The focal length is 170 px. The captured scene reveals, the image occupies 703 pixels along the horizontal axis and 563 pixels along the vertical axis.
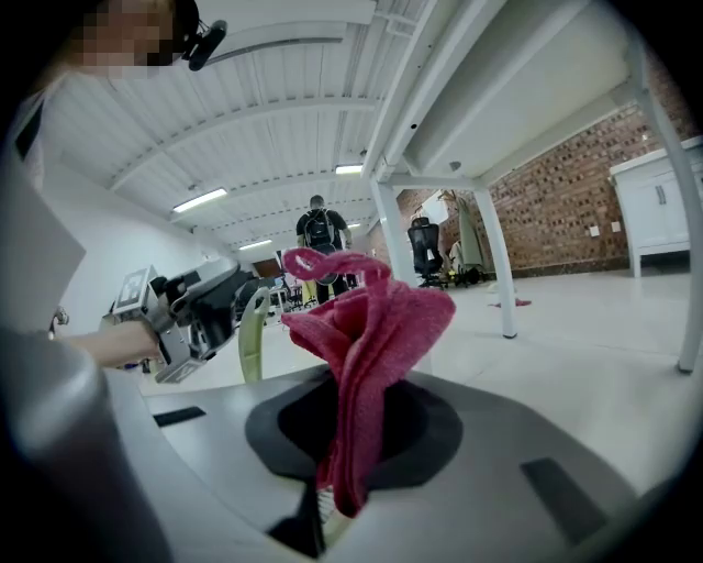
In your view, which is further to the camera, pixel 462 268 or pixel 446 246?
pixel 446 246

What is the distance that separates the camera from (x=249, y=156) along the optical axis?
2178 mm

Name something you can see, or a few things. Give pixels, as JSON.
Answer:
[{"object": "cloth", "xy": [368, 329]}, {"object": "brush handle", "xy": [252, 337]}]

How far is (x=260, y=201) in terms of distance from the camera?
3597 mm

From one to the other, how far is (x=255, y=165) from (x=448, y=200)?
11.169 ft

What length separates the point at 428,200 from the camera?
8.241 feet

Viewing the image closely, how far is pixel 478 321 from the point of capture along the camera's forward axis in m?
0.872

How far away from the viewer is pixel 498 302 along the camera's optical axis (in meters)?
1.071

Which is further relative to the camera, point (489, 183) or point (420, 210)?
point (420, 210)

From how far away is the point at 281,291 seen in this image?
16.696ft

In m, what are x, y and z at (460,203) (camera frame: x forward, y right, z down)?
(1.951, 1.470, -1.091)

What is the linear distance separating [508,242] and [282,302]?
18.626 ft

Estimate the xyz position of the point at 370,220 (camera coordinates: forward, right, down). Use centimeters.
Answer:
(609.6, 60.0, -236.8)

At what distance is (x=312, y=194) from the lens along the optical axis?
396.7 cm

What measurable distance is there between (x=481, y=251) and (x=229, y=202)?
508.6 cm

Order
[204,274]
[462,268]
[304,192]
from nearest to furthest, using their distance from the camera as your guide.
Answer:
[204,274]
[462,268]
[304,192]

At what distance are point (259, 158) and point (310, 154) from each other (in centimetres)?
92.8

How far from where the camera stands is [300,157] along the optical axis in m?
2.609
